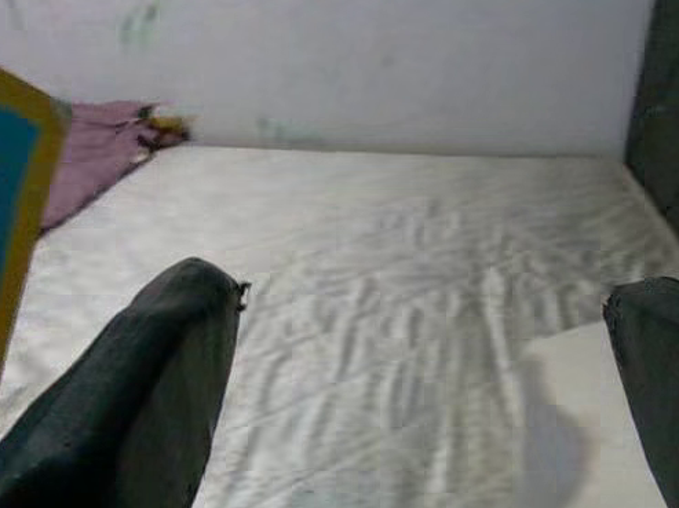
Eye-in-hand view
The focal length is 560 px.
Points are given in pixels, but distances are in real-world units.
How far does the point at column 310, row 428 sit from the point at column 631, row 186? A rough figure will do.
851 millimetres
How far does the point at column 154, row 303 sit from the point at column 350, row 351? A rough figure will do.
652 millimetres
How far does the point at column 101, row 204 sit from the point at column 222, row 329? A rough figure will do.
1176 millimetres
